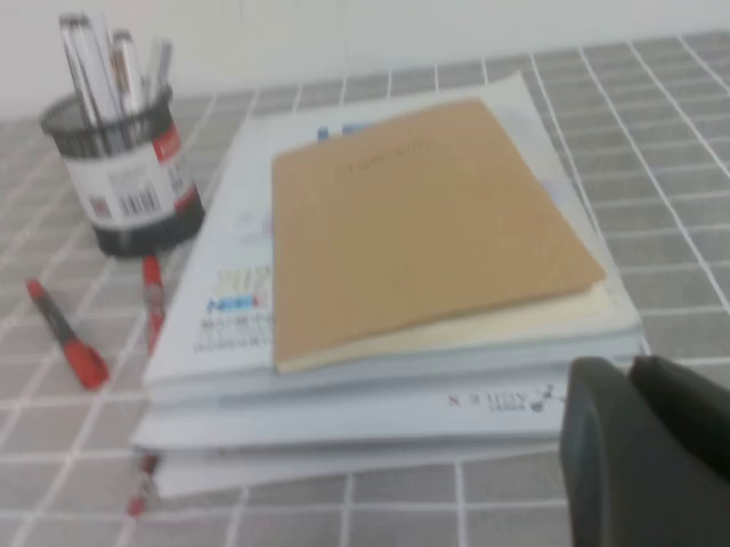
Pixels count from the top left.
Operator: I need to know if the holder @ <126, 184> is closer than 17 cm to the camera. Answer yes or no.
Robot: No
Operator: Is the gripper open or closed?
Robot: Can't tell from this view
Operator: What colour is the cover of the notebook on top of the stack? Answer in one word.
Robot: Brown
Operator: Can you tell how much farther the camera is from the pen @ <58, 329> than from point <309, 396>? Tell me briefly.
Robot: 10.6 cm farther.
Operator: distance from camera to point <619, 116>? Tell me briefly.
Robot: Somewhere near 55.3 cm.
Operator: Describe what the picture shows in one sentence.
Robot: A brown notebook lies on a stack of white, box-like or book-like items on a grey tiled surface, with a cup of pens and some loose red pen-like objects to the left and a dark object at the lower right edge.
